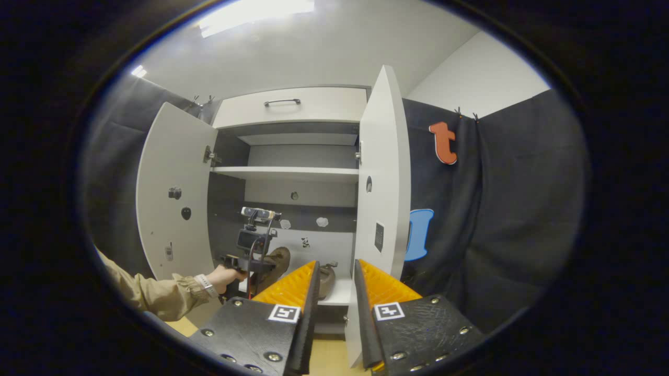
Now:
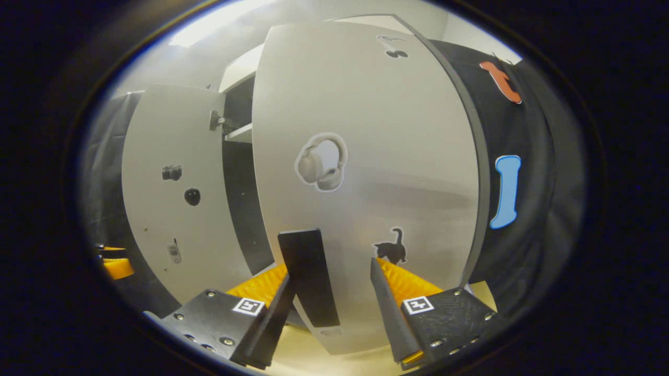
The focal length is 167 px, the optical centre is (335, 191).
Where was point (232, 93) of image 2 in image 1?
[223, 131]
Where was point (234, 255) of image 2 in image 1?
[207, 260]
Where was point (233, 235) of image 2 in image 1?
[208, 245]
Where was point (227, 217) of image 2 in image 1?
[205, 232]
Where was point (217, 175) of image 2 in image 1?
[203, 199]
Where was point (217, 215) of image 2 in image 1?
[199, 230]
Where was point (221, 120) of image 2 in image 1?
[212, 155]
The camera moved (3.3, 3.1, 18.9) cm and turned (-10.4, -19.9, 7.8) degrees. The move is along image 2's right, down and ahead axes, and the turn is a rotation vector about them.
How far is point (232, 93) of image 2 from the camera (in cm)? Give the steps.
Same point in image 1: (223, 131)
Lens distortion: too large to triangulate
Depth by eye: about 32.4 cm
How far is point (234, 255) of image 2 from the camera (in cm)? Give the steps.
Same point in image 1: (207, 260)
Lens distortion: too large to triangulate
Depth by eye: about 33.1 cm
